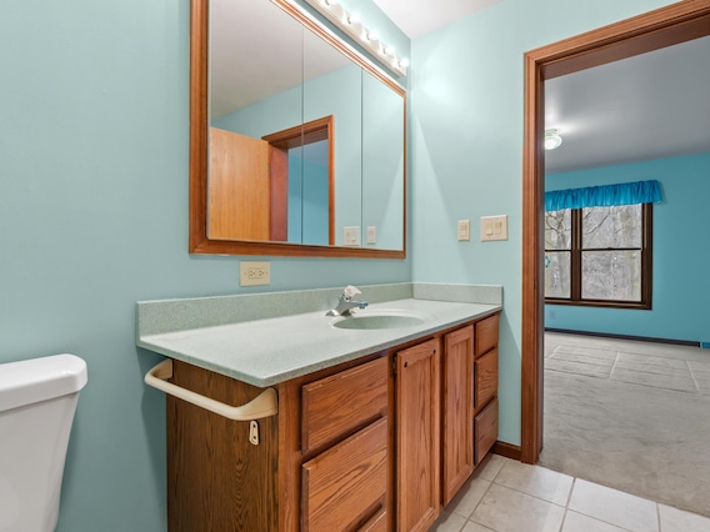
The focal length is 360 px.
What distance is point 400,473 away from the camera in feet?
3.58

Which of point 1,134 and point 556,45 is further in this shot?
point 556,45

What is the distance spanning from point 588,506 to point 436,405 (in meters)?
0.85

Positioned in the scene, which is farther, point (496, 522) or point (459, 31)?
point (459, 31)

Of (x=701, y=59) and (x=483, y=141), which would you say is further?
(x=701, y=59)

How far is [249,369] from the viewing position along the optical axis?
2.47 ft

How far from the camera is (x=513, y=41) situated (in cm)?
181

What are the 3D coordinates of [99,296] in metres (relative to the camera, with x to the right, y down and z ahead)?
(-0.68, 0.08, 0.99)

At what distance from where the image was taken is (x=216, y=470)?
35.8 inches

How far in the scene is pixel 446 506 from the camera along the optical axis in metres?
1.44

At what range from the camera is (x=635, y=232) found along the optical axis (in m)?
4.66

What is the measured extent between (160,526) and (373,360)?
33.2 inches

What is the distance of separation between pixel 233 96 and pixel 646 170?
5.32 meters

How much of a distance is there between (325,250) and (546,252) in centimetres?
485

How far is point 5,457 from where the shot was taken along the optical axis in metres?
0.71

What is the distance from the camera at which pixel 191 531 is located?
101 cm

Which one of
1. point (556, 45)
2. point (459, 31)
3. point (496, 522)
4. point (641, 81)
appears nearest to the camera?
point (496, 522)

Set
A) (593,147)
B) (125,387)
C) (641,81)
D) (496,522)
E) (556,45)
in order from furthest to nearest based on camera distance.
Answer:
(593,147)
(641,81)
(556,45)
(496,522)
(125,387)

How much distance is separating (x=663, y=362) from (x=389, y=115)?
3.78 meters

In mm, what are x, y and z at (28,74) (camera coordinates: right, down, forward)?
(-778, -458, 880)

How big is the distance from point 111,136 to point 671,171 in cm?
574

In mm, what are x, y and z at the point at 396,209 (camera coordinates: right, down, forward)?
(250, -336, 2106)

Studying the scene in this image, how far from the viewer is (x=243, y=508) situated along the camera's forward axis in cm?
84
